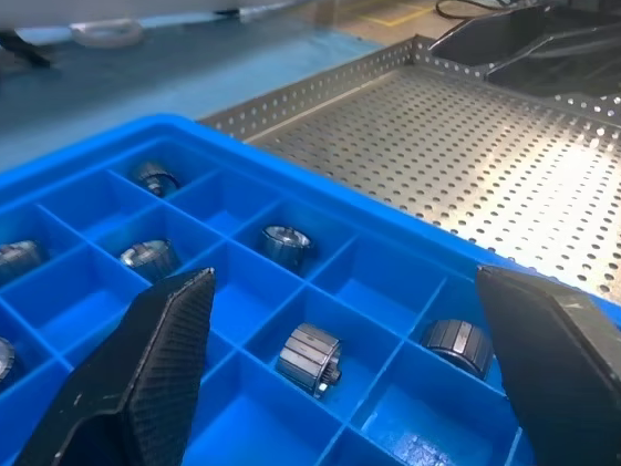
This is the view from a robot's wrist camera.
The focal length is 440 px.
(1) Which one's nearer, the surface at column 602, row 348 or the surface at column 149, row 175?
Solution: Of the surface at column 602, row 348 and the surface at column 149, row 175, the shallower in depth is the surface at column 602, row 348.
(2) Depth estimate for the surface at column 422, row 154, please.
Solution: In camera coordinates, the surface at column 422, row 154 has a depth of 17.0 in.
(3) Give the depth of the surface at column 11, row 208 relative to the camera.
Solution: The camera sees the surface at column 11, row 208 at a depth of 9.5 in.
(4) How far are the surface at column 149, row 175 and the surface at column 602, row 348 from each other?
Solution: Going straight from the surface at column 149, row 175 to the surface at column 602, row 348 covers 11.3 in.
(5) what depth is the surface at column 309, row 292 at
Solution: The z-distance from the camera to the surface at column 309, row 292 is 9.3 in.
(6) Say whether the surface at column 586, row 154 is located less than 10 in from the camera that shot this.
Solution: nope
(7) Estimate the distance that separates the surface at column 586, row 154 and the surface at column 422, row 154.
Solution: distance from the surface at column 586, row 154 to the surface at column 422, row 154 is roughly 7.0 in
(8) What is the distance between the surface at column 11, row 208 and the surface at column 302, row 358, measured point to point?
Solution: Taking depth into account, the surface at column 11, row 208 and the surface at column 302, row 358 are 7.3 in apart.
